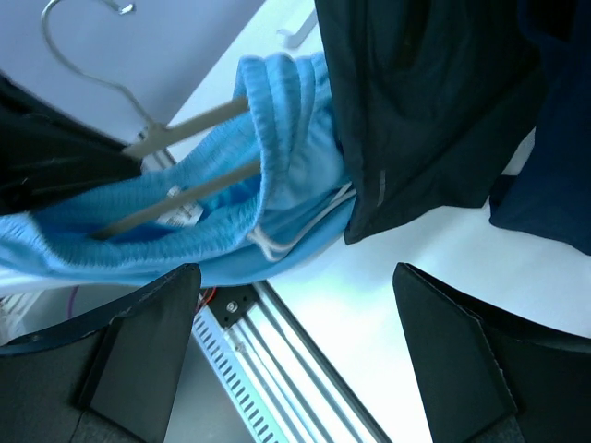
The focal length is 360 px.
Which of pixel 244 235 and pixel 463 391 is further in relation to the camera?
pixel 244 235

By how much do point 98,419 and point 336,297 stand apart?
14.75 inches

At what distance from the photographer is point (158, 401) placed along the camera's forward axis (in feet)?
0.355

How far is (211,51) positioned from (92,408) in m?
0.666

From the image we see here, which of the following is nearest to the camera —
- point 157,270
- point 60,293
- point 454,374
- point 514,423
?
point 514,423

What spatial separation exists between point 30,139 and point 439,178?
321 millimetres

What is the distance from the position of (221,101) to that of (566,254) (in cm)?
51.7

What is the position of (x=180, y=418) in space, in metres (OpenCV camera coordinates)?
(-0.168, 0.273, 0.507)

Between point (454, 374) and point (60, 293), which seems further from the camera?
point (60, 293)

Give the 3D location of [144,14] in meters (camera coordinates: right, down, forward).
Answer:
(-0.235, -0.321, 0.543)

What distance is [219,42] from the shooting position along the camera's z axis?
627 mm

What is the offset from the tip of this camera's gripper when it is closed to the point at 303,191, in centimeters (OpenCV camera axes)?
(0.5, -4.6, 13.4)

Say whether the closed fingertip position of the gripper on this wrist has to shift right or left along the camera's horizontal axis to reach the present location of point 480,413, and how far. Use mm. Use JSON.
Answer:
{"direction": "right", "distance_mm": 43}

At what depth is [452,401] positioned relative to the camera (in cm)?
9.5

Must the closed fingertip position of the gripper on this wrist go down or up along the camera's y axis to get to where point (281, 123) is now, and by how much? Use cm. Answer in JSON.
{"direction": "up", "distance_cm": 8.5}

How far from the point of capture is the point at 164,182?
12.07 inches

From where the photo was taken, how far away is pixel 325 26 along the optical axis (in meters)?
0.183

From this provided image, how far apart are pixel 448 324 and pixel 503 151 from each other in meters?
0.291

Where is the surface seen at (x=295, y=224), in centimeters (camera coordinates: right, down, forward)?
(-0.3, -0.1, 36.9)

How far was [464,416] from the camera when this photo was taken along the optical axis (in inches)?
3.47

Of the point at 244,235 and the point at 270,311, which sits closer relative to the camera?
the point at 244,235

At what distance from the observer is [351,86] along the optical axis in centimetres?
20.7

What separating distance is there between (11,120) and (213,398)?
41.7 cm

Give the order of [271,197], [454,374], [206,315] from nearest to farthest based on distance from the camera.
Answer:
[454,374] → [271,197] → [206,315]

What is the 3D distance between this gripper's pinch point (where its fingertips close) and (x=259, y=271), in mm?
275

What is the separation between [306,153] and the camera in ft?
0.851

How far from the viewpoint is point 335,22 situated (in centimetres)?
18.0
